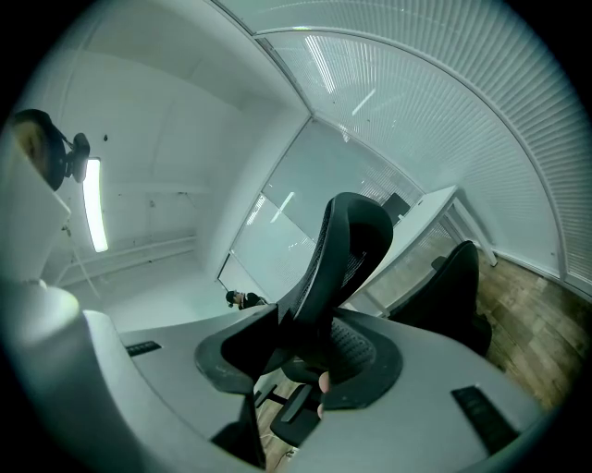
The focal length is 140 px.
From where the picture was taken, point (224,218) is about two hundred thirty-seven centimetres away.
From the lens, point (302,172) is about one hundred sixty-eight centimetres away.
Out of point (191,317) and point (302,192), closest to the camera is point (302,192).
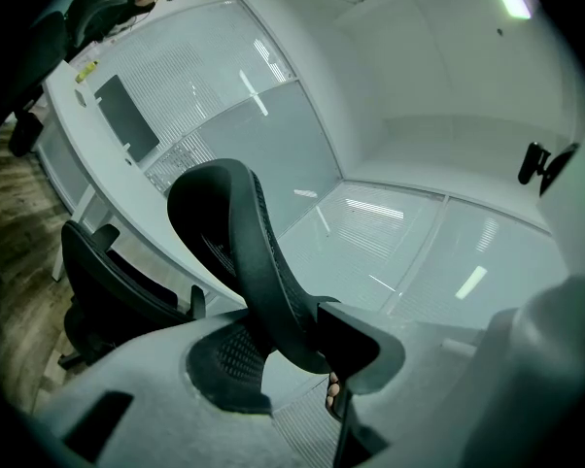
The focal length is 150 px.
From where the picture was taken, point (228,309) is about one hundred thirteen centimetres away.
From the lens, point (270,364) is about seventy-one centimetres away.
Out of point (424,303) and point (332,293), closest to the camera is point (424,303).
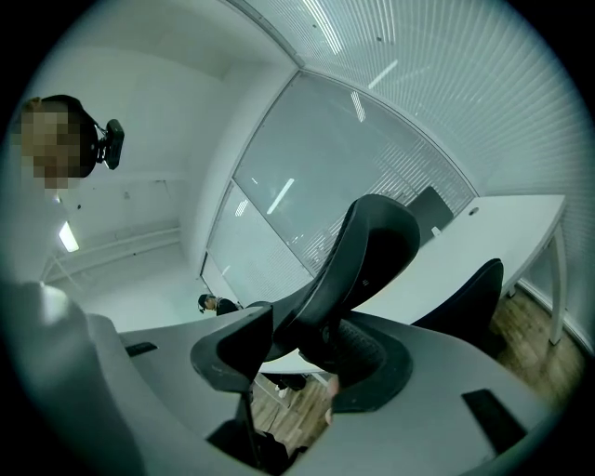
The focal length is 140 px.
From where the picture was taken, point (295,245) is about one hundred fifteen centimetres away.
From the lens, point (201,123) is about one hundred forty-four centimetres away.
Out of point (414,161) and point (283,228), closest to the camera is point (414,161).
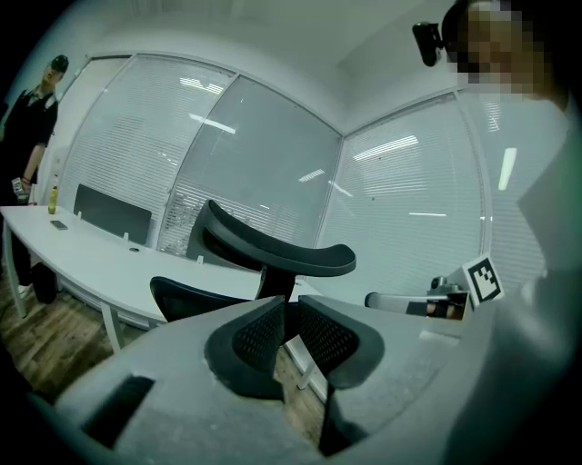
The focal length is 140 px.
From where the picture was taken, point (209,272) is about seventy-eight centimetres away.
From the lens, point (296,164) is about one hundred twelve centimetres away.
Out of point (322,116) and point (363,270), closest to the camera is point (363,270).
